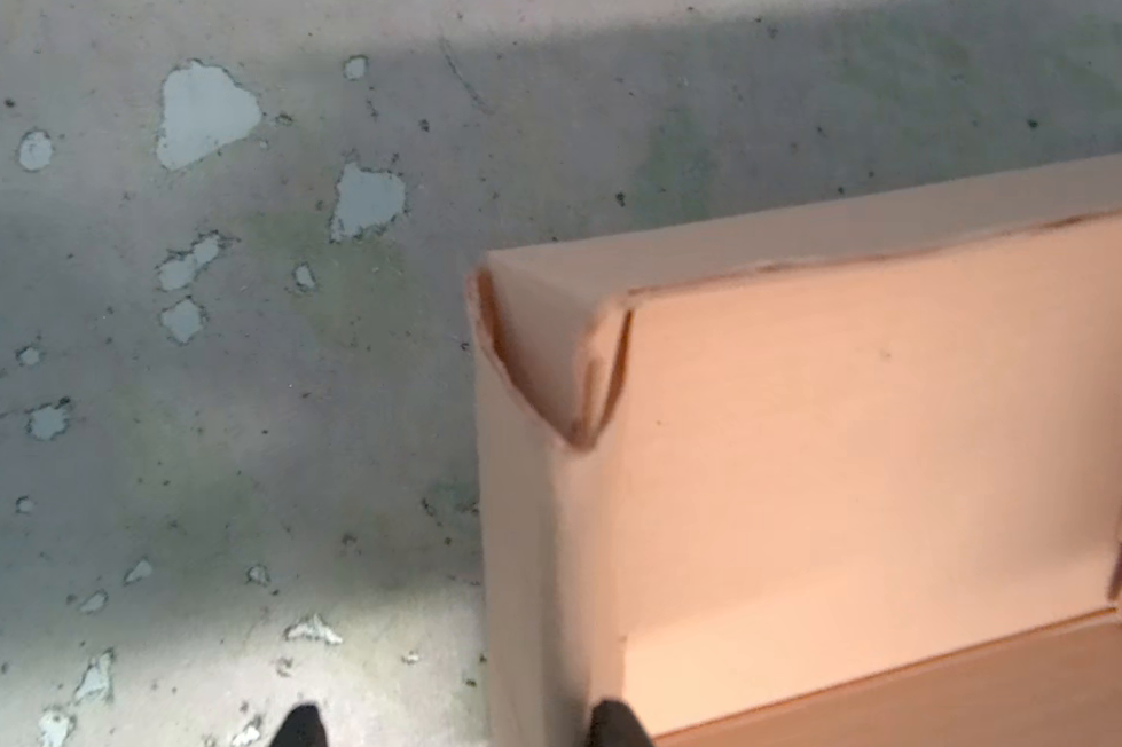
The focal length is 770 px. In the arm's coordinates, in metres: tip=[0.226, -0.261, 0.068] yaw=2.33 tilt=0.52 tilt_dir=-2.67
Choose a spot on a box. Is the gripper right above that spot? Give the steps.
Box: pixel (896, 511)
Going straight down, the gripper lands at: (394, 574)
Error right in the image ≈ 0.096 m
Error up in the image ≈ 0.012 m
Image right, in the arm's axes = (cos(yaw), sin(yaw)) = (cos(2.33), sin(2.33)) = (-0.688, 0.725)
Image up, in the arm's axes = (-sin(yaw), cos(yaw)) = (-0.725, -0.688)
Move = error right * image right + error up * image up = 0.096 * (-0.688, 0.725) + 0.012 * (-0.725, -0.688) = (-0.075, 0.061) m
Goal = tip + move = (0.226, -0.261) + (-0.075, 0.061) = (0.151, -0.200) m
Distance to move = sqrt((-0.075)^2 + 0.061^2) = 0.097 m
Lined up (within 0.02 m)? 0.097 >= 0.02, so no
